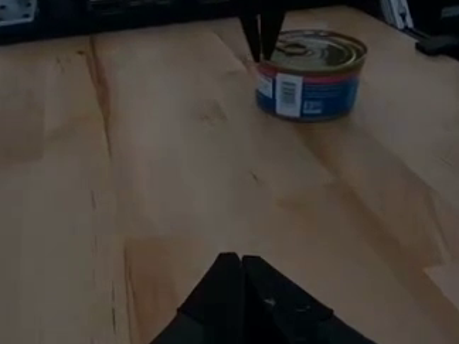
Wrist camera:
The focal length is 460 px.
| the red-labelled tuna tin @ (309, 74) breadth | 2.8 inches |
